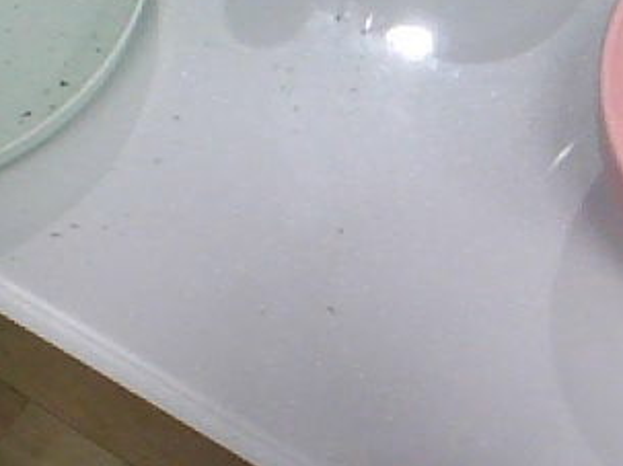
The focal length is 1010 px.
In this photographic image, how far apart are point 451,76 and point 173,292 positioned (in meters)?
0.119

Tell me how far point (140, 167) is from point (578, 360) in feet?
0.502

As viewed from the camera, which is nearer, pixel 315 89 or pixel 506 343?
pixel 506 343

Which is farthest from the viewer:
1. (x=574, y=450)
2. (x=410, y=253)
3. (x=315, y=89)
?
(x=315, y=89)

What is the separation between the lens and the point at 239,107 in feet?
1.127

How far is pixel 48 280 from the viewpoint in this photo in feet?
1.053

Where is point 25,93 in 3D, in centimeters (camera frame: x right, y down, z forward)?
(-9.4, -4.6, 34.0)

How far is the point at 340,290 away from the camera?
318mm

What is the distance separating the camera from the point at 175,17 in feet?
1.173

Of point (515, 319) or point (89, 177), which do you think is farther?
point (89, 177)

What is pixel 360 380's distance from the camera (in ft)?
1.004

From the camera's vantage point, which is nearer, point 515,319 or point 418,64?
point 515,319

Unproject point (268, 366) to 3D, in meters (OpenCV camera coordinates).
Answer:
(-0.013, 0.041, 0.309)

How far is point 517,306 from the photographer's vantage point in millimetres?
314

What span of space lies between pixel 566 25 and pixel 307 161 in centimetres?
10.3

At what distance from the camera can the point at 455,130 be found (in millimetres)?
339

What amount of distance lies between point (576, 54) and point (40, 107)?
0.594ft

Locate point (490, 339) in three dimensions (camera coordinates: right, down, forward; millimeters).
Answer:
(55, 33, 310)

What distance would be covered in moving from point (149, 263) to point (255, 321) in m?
0.039

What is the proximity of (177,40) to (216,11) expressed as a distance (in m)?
0.017

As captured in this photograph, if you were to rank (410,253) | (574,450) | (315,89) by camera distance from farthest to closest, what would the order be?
1. (315,89)
2. (410,253)
3. (574,450)

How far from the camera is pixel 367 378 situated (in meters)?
0.306

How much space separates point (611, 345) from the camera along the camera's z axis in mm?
308
